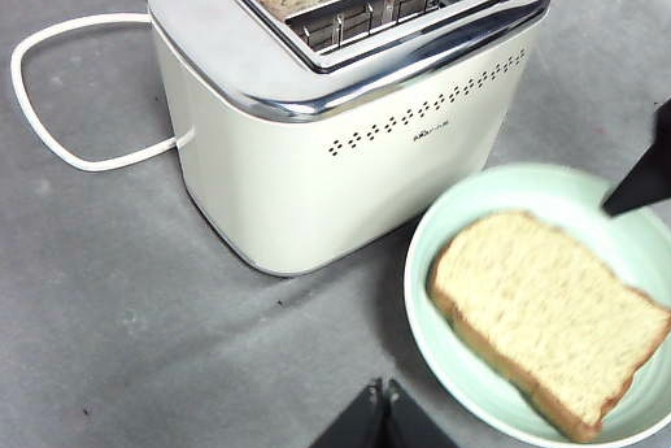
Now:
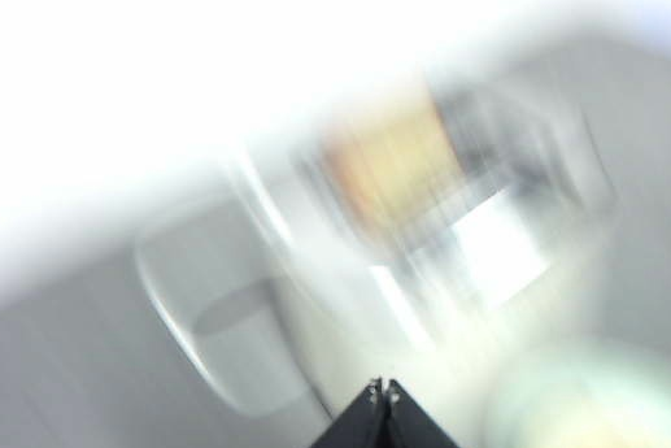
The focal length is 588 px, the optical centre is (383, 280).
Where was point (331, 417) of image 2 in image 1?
[219, 246]
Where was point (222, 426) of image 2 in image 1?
[90, 242]
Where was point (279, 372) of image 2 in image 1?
[162, 190]
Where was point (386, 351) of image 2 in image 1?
[287, 174]
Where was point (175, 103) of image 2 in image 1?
out of view
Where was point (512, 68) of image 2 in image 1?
out of view
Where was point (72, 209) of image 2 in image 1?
out of view
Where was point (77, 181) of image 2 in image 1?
out of view
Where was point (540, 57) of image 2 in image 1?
out of view
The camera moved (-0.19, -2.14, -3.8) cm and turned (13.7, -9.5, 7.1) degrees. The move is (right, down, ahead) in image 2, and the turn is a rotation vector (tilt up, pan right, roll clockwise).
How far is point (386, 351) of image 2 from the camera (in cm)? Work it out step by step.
Match in image 1: (287, 174)
Lens distortion: small
Corrected for the turn = (287, 174) rotated by (-13.7, 9.5, -7.1) degrees = (383, 323)
Shift in y = 323 - 351 = -28 px
Pixels from centre = 323 - 280 = 43 px
Depth = (focal length * move down - pixels from centre * move ahead) / shift = (588 * (-2.14) - 43 * (-3.8)) / (-28) = (-1258.32 - (-163.4)) / (-28) = -1094.92 / (-28) = 39.1 cm
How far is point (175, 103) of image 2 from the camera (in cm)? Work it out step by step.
Match in image 1: out of view, so can't triangulate
Depth by eye: about 76.1 cm
